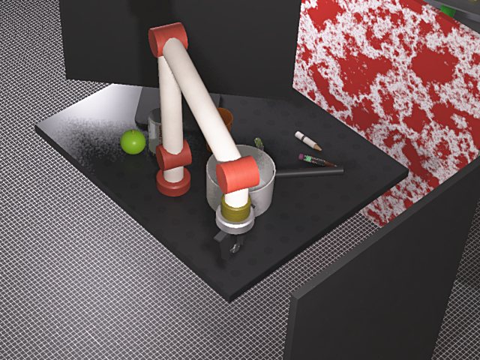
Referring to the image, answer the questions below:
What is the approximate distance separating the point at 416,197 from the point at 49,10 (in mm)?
1807

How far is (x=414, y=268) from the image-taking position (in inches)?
101.47

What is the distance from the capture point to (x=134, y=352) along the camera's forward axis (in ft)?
10.274

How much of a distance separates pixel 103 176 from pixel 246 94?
0.444 metres

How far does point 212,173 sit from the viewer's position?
2.663 metres

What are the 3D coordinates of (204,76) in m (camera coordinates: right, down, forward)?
(-0.094, -0.273, 2.782)

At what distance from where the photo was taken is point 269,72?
9.028 ft

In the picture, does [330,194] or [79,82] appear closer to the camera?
[330,194]

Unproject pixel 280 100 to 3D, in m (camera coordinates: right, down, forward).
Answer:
(0.111, -0.219, 2.921)

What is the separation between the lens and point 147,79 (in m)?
2.810

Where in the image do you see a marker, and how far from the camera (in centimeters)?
(307, 141), 279.1 centimeters

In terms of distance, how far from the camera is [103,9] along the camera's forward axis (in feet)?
8.723

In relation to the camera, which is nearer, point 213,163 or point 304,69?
point 213,163

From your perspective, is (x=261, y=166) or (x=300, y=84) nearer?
(x=261, y=166)

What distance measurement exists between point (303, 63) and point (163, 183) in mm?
961

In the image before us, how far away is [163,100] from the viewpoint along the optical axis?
2469 mm

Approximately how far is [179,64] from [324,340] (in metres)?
0.710

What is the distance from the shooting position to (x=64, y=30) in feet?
8.918
